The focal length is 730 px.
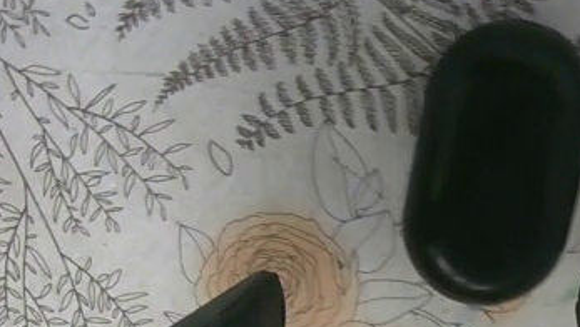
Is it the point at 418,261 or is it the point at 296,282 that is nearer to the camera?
the point at 418,261

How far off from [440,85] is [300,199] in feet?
0.156

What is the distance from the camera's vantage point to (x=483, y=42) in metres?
0.158

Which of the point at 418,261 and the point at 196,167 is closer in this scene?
the point at 418,261

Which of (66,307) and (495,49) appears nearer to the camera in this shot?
(495,49)

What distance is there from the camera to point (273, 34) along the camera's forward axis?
0.180 meters

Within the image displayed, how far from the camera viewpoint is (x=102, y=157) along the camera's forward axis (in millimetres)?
194

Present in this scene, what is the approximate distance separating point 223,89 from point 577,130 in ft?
0.281

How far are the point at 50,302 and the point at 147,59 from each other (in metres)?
0.071

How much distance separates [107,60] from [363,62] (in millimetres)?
62

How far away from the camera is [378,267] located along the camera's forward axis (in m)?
0.187

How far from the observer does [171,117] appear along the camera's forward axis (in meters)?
0.188

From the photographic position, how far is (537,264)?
0.518 ft

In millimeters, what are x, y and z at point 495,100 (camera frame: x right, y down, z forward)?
(45, -14, 154)

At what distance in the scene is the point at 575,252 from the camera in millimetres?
177

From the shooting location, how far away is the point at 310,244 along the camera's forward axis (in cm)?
18.9

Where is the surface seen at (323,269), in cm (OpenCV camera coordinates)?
(0.9, 2.8, 19.0)

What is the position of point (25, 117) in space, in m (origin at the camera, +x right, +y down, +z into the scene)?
(-0.064, -0.011, 0.195)

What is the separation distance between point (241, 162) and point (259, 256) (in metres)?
0.025

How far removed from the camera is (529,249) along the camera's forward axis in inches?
6.17
